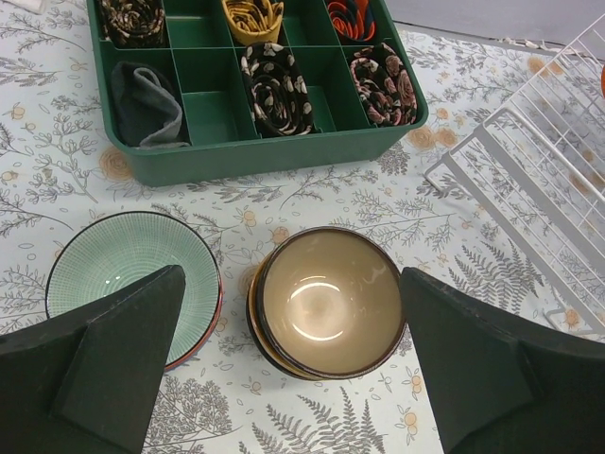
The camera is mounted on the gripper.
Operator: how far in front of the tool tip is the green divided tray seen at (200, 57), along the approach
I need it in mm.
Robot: 280 mm
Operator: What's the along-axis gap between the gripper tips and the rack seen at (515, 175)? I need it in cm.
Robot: 19.1 cm
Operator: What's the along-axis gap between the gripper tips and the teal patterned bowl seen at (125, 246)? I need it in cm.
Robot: 8.8 cm
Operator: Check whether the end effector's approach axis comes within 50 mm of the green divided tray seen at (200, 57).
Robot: no
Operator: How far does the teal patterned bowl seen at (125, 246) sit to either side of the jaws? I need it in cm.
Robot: 12.9 cm left
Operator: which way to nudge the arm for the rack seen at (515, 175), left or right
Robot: right
